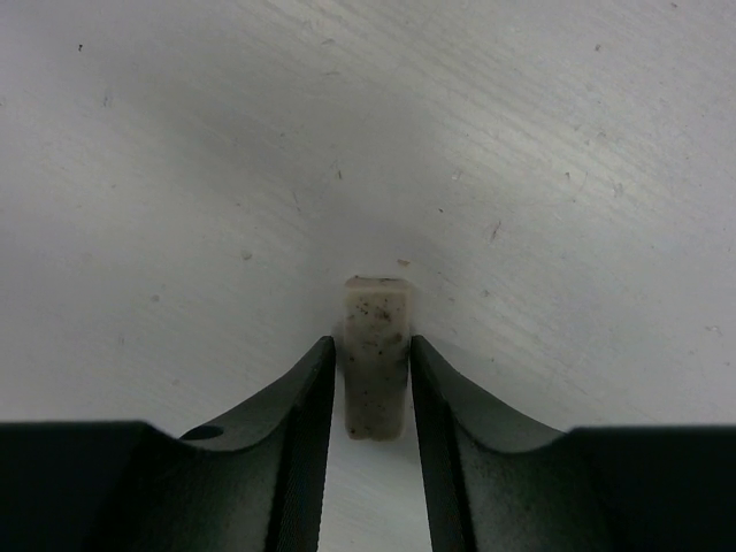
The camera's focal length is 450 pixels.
- How far does the spot at pixel [702, 251] lie from the point of view of this shot?
(A) 814 millimetres
(B) 448 millimetres
(C) 136 millimetres
(D) 247 millimetres
- (C)
- how far away is the spot at pixel [257, 30] from the camera in this shot
(A) 577 millimetres
(B) 268 millimetres
(C) 124 millimetres
- (C)
- What's the depth to the spot at pixel [708, 117]?
(A) 274 millimetres
(B) 125 millimetres
- (B)
- camera to the spot at pixel [305, 423] distance pls
(A) 54 millimetres
(B) 283 millimetres
(C) 163 millimetres
(D) 94 millimetres
- (D)
- Depth of the spot at pixel [629, 150] from the viewer?
(A) 278 millimetres
(B) 59 millimetres
(C) 128 millimetres
(D) 601 millimetres
- (C)
- Tell me the distance between the spot at pixel [257, 30] and the spot at pixel [375, 63].
(A) 34 millimetres
(B) 22 millimetres
- (A)
- camera to the spot at pixel [275, 252] distance pls
(A) 89 millimetres
(B) 231 millimetres
(C) 144 millimetres
- (C)
